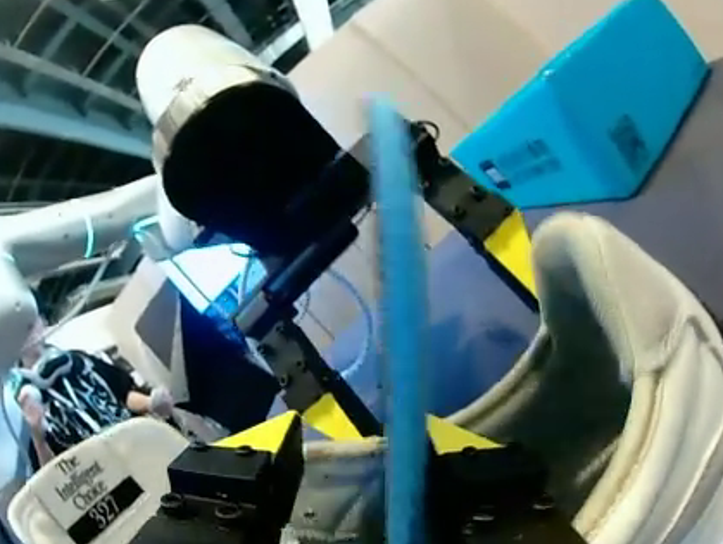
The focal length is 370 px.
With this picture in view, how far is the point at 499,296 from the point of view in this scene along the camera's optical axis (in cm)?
37.2

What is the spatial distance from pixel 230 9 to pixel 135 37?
133.8cm

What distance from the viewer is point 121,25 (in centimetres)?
285.8

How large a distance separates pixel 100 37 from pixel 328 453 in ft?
16.179

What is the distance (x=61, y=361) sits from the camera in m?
0.891

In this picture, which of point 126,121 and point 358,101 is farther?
point 126,121

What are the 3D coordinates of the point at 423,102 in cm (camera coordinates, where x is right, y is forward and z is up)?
(35.0, 187.6, 95.5)

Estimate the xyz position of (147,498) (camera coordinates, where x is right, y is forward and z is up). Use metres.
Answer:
(-0.078, 0.096, -0.081)

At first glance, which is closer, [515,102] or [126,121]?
[515,102]

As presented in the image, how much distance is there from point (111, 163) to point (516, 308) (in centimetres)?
606.4

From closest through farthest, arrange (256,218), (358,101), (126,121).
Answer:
(256,218)
(358,101)
(126,121)

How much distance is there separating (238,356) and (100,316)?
1.640 m

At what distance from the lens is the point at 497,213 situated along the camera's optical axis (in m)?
0.132

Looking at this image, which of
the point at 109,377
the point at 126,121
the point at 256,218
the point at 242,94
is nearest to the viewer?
the point at 242,94

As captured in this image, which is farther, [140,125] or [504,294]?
[140,125]

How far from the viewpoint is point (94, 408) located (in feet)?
2.917

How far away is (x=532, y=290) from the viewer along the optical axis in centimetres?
12.2

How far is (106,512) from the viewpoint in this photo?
0.260ft

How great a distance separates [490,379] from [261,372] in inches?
81.03

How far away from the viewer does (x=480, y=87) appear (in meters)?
1.839

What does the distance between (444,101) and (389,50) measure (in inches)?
17.26

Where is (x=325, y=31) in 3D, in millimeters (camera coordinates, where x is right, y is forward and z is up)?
(-525, 4496, 3533)

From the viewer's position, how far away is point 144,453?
0.103 m
